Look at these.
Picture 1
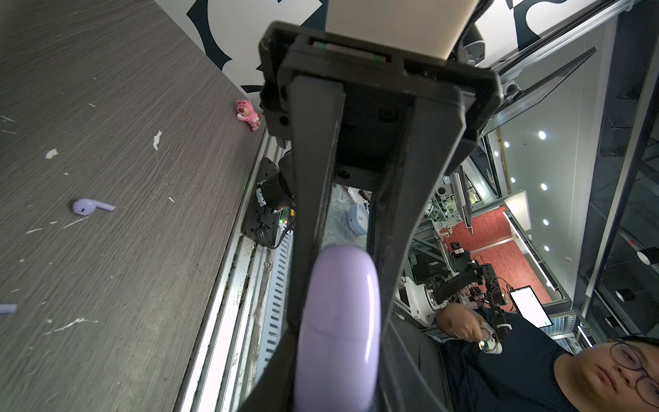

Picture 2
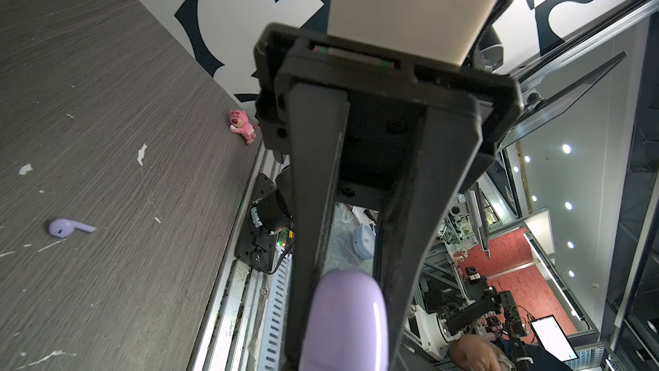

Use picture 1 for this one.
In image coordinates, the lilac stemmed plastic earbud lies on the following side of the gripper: left.
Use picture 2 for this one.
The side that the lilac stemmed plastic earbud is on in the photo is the left.
